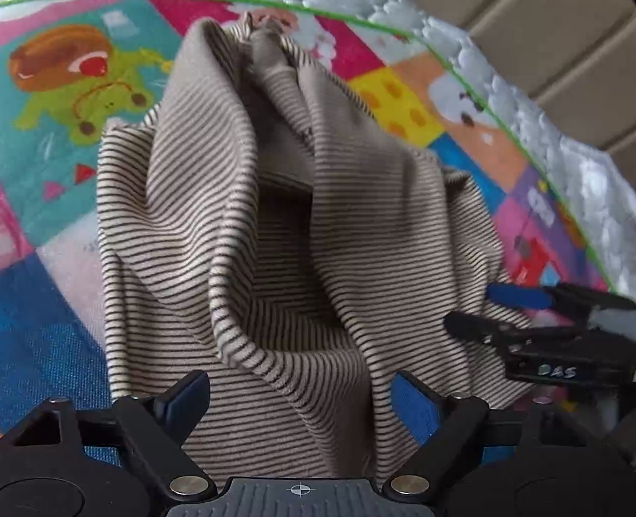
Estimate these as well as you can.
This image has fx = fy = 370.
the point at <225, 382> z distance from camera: 16 centimetres
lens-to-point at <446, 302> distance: 25 centimetres
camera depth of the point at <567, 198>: 51 centimetres
